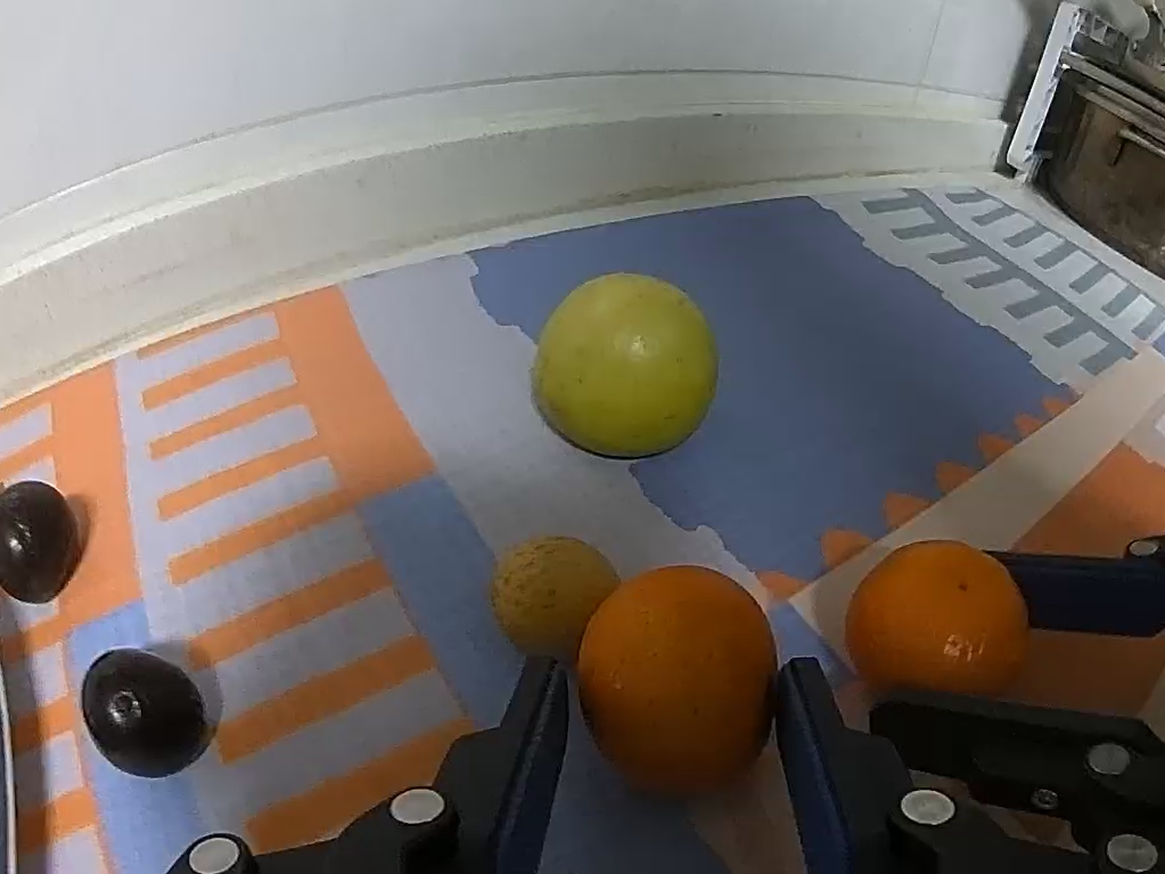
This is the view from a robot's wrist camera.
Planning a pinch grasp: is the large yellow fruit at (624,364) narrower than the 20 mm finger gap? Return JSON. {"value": false}
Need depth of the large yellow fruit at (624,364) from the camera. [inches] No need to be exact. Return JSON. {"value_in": 7}
